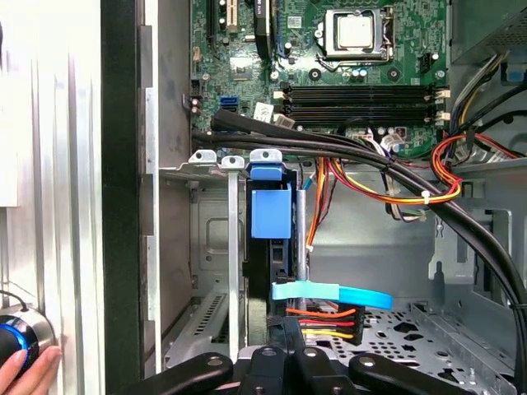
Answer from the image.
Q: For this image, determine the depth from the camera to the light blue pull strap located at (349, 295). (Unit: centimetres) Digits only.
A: 16.8
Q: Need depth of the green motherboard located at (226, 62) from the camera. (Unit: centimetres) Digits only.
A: 31.6
